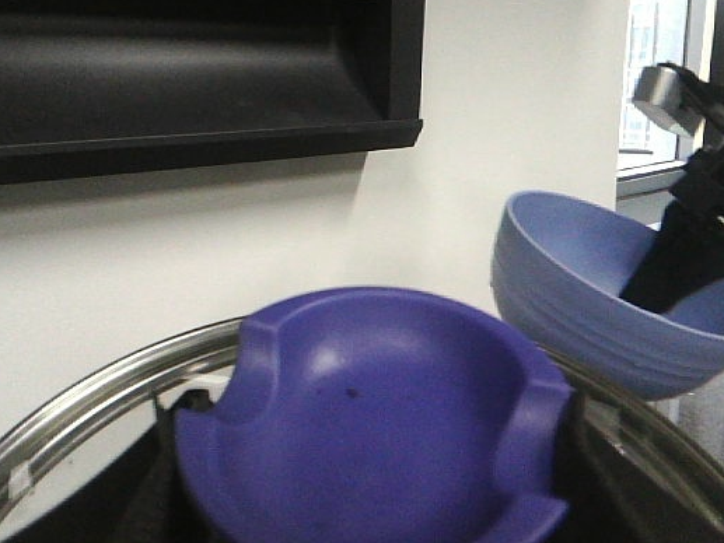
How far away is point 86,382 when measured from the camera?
0.553 feet

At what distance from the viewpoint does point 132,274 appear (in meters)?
0.518

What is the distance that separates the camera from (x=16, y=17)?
1.324 feet

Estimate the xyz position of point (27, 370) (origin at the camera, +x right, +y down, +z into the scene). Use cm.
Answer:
(-23.2, 6.8, 49.1)

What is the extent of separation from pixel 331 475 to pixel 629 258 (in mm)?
354

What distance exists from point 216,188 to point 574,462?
0.479 metres

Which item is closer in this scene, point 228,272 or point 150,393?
point 150,393

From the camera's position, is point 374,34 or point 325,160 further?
point 325,160

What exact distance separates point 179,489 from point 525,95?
0.676m

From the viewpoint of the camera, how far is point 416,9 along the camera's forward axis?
51.4 centimetres

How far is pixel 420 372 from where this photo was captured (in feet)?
0.382

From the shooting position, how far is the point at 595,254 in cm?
42.3

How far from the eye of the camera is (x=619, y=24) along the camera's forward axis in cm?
76.0

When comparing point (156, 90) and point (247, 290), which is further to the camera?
point (247, 290)

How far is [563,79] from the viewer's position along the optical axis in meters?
0.732

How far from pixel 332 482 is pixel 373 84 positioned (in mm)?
466

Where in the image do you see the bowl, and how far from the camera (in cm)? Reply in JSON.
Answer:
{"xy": [586, 294], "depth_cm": 31.9}

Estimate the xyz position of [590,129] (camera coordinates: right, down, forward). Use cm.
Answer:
(26.0, -16.2, 77.7)

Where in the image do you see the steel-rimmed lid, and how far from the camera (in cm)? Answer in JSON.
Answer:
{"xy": [53, 421], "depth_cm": 15.8}
